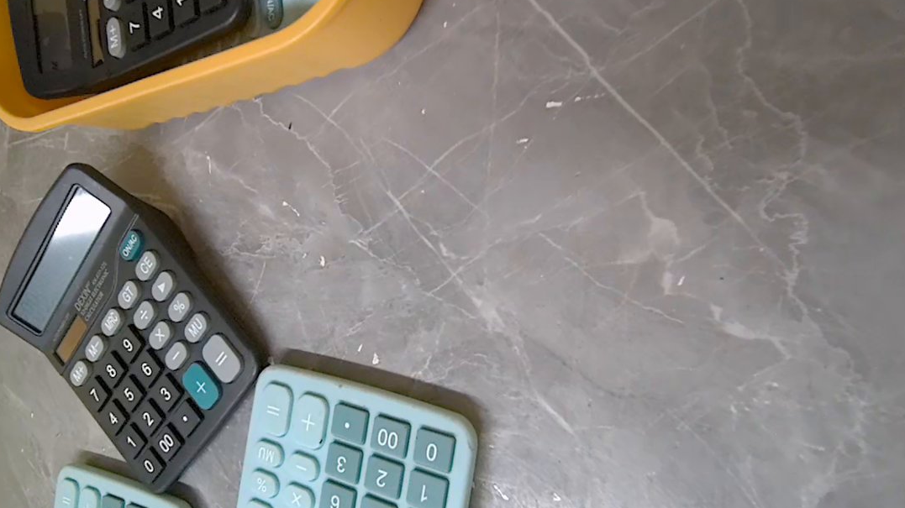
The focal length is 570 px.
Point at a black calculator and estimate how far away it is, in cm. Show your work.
Pixel: (106, 295)
Opposite edges: (35, 213), (219, 427)
Span in pixels = √((219 − 35)² + (427 − 213)²) = 282 px
True span ≈ 15.3 cm
Distance from the camera = focal length × true span ÷ span in pixels = 570 × 15.3 ÷ 282 = 30.9 cm
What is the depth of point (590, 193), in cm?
22.7
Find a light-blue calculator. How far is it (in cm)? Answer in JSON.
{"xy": [358, 463], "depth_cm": 26.0}
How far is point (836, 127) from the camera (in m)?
0.190
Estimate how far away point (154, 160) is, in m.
0.337
